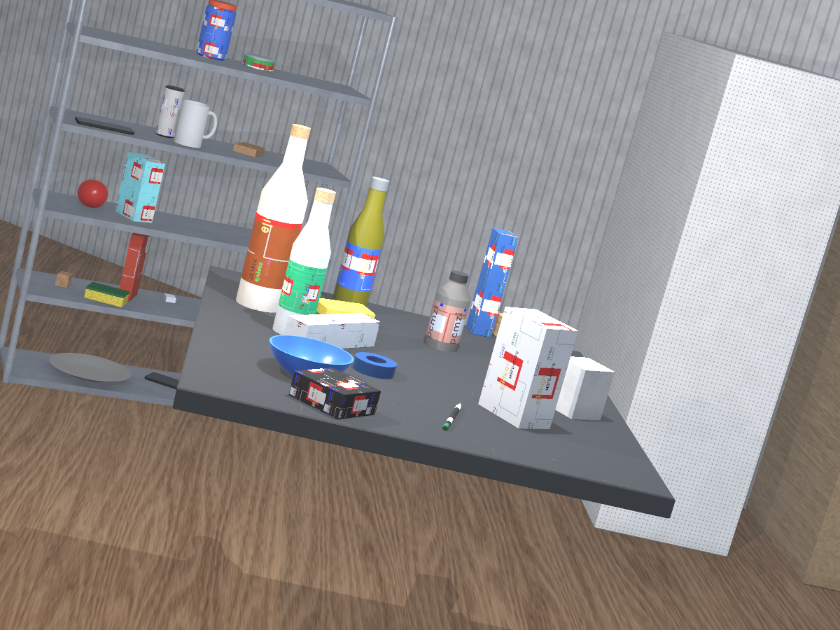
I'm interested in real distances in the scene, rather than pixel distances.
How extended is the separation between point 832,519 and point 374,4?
7.309ft

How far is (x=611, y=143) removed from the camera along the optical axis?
16.022ft

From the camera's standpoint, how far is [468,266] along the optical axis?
202.09 inches

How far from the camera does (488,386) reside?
2328 millimetres

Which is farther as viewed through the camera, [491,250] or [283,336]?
[491,250]

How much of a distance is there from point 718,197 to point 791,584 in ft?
3.48

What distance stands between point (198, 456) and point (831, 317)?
5.975ft

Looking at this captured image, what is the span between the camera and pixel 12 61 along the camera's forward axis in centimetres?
587.4

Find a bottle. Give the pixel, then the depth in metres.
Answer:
(362, 248), 2.674 metres

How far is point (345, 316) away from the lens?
247.8 centimetres

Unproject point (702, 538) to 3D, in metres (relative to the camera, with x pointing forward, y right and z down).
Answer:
(4.290, 0.765, 0.606)

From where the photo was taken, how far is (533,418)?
228.4 centimetres

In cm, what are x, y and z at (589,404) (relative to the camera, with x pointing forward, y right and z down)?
(240.7, 25.7, 13.6)

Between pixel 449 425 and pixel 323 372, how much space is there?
18.9 centimetres

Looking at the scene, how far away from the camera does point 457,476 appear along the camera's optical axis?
4392 millimetres

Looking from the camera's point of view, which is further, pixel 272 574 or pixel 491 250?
pixel 272 574

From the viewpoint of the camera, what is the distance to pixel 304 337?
2308 millimetres

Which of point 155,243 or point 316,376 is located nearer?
point 316,376
